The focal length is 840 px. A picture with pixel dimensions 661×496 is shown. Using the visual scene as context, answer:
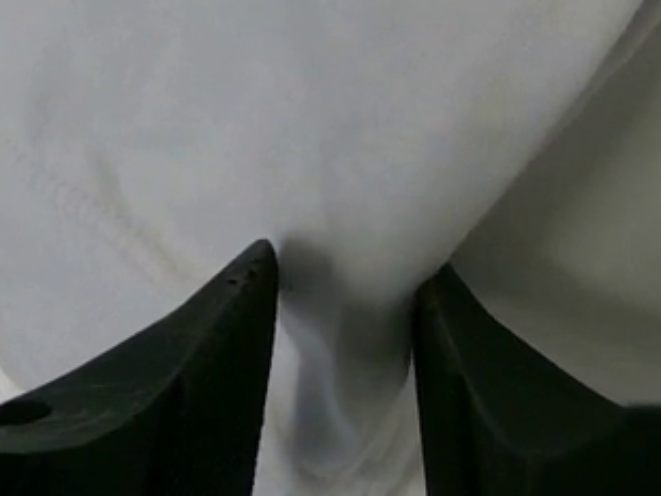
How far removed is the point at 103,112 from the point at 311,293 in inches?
2.36

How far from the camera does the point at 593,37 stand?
11.0 centimetres

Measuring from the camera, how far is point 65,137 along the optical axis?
0.599 ft

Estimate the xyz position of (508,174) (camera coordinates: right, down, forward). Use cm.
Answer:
(2.7, -1.1, 12.6)

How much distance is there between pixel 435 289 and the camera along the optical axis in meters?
0.12

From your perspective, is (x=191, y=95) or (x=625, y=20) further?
(x=191, y=95)

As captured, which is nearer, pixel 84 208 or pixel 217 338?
pixel 217 338

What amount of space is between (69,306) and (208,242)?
5.5cm

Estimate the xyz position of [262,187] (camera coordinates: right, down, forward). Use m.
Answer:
(-0.012, -0.011, 0.155)

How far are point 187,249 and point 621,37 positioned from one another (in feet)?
0.32

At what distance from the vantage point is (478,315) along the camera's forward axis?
0.11 m

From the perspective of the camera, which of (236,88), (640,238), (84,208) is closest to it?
(640,238)

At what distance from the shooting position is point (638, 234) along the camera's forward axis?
0.406 feet

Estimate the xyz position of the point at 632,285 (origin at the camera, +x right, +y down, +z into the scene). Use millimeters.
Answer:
(46, 6, 128)

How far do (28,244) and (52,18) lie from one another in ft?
0.19

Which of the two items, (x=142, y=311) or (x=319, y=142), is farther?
(x=142, y=311)

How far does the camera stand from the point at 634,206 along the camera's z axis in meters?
0.12

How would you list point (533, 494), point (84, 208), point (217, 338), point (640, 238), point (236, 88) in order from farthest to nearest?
1. point (84, 208)
2. point (236, 88)
3. point (640, 238)
4. point (217, 338)
5. point (533, 494)

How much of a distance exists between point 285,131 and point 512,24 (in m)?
0.05

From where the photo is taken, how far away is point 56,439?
0.07 metres

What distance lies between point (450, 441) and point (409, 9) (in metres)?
0.08

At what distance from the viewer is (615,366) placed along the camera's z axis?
13.5cm

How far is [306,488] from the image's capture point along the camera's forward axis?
0.553ft
